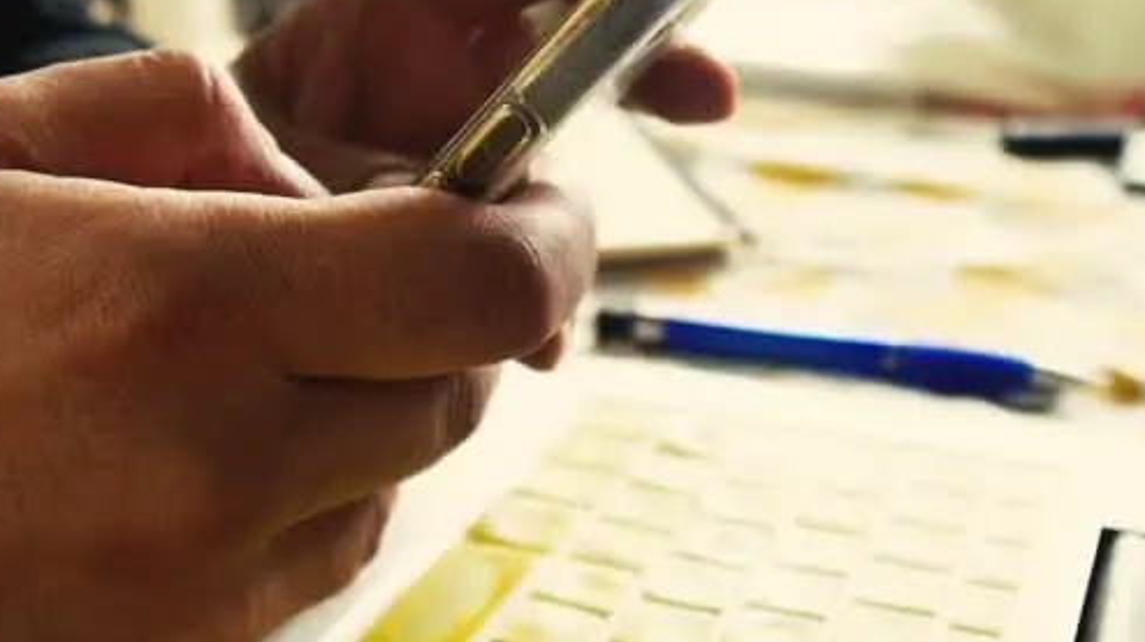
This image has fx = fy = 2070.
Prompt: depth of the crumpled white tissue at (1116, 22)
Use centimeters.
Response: Its depth is about 88.2 cm.

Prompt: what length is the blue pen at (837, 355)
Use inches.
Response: Approximately 5.4 in.

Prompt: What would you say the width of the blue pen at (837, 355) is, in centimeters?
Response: About 1.1 cm.

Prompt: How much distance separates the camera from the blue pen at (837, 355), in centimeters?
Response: Somewhere near 60.5 cm.

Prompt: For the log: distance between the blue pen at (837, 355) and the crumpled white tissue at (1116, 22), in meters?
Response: approx 0.367 m

